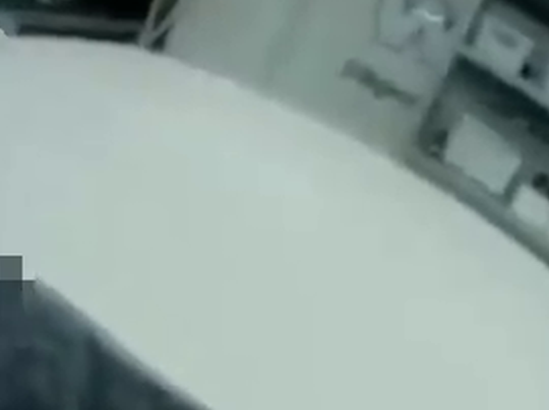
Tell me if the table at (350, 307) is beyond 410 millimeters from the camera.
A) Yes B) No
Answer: B
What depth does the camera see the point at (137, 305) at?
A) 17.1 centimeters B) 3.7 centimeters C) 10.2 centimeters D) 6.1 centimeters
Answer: A
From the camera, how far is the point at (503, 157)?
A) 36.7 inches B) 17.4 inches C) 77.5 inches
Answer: C
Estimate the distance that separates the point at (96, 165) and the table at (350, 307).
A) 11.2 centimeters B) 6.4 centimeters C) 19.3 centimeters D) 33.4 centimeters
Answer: C
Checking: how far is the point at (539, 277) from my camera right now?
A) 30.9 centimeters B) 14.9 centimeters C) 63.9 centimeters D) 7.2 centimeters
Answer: C
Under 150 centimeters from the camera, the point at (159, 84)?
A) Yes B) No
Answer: A
